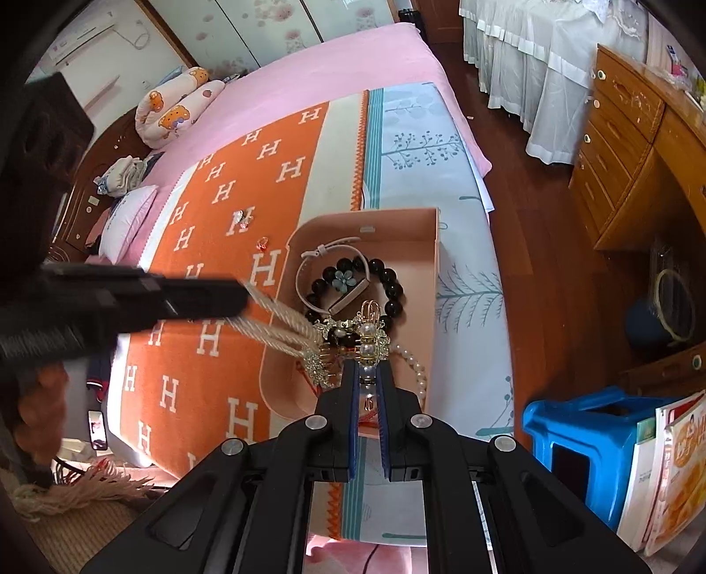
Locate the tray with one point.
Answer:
(432, 247)

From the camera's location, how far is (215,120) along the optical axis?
3.546 feet

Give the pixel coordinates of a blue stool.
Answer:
(587, 441)

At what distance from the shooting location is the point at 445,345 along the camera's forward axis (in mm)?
217

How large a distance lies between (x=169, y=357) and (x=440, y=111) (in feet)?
1.827

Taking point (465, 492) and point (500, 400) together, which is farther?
point (500, 400)

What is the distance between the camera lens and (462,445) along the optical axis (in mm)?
70

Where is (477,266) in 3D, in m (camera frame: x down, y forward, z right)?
(-0.034, 0.233, 0.104)

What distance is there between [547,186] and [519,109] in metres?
0.531

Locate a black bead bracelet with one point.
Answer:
(392,282)

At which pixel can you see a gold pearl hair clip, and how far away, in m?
(367, 331), 0.202 m

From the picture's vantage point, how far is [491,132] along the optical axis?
1167 mm

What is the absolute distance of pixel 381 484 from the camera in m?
0.188

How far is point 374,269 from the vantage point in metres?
0.245

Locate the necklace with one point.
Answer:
[291,316]

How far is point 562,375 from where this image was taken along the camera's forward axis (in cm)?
70.9

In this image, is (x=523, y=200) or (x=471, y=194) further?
(x=523, y=200)

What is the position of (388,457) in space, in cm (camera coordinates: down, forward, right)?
(4.4, 6.9, 0.7)

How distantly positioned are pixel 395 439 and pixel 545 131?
131.1 centimetres

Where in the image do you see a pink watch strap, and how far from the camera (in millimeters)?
(326, 249), 231 millimeters

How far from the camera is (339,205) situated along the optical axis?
30.8 centimetres

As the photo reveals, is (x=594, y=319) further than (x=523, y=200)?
No

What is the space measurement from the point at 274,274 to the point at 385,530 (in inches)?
11.27
